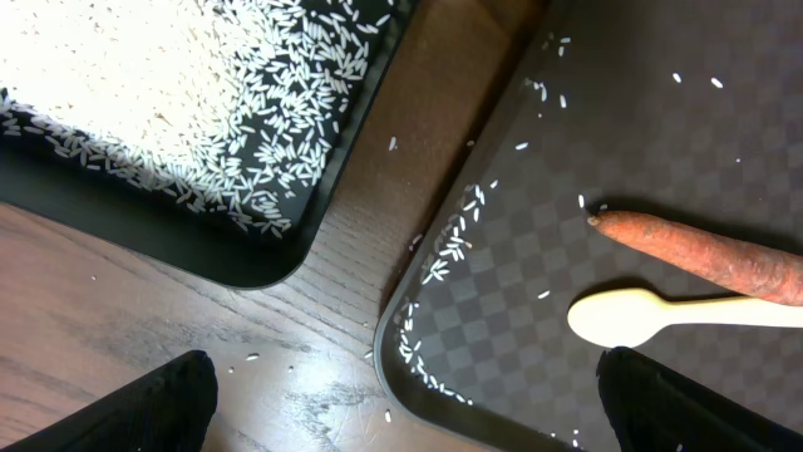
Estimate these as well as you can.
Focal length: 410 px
Q: How big is the gap between the gripper tips and the carrot stick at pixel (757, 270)?
A: Around 21.6 cm
